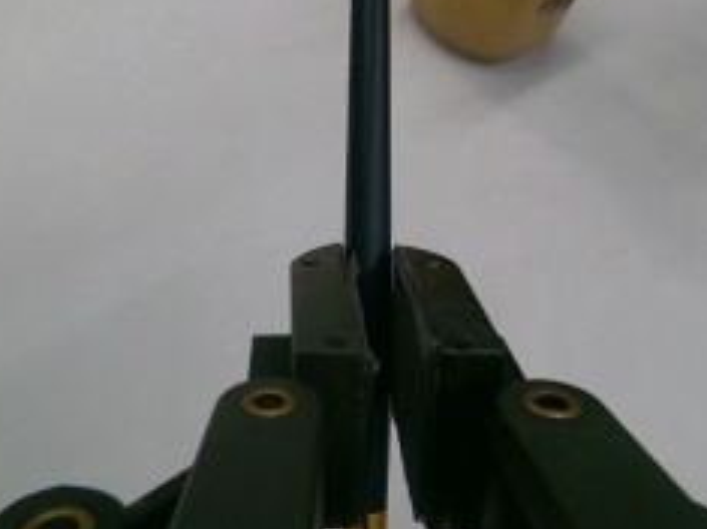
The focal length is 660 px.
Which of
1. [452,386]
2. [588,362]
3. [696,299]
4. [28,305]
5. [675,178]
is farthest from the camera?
[675,178]

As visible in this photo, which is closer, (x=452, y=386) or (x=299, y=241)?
(x=452, y=386)

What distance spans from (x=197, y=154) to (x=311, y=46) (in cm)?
9.0

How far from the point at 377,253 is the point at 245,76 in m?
0.194

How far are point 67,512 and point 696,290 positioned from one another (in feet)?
0.868

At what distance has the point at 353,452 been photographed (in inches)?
3.11

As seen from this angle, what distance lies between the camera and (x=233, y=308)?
8.23 inches

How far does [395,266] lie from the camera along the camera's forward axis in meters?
0.105

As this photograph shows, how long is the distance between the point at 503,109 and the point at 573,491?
266mm

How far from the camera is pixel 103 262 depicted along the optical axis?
0.207 m

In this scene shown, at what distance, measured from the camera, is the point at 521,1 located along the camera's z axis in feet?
0.989

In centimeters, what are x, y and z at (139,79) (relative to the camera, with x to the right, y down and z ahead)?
(-8.7, -7.5, 26.2)

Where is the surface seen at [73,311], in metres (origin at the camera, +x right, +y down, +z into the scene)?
(-0.086, 0.014, 0.194)

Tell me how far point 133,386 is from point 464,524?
12.8cm

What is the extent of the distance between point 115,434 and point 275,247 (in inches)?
3.31

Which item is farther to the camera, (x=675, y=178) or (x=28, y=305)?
(x=675, y=178)

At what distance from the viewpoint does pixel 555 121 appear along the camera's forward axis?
311 millimetres

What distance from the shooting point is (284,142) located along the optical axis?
0.260 meters

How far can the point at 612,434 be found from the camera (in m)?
0.071

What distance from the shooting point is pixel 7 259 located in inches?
7.83

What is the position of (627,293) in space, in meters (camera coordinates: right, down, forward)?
(0.104, 0.011, 0.257)

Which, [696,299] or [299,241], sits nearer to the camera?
[299,241]

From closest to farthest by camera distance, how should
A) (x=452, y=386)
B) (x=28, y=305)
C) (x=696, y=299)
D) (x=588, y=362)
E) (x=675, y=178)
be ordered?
(x=452, y=386) → (x=28, y=305) → (x=588, y=362) → (x=696, y=299) → (x=675, y=178)
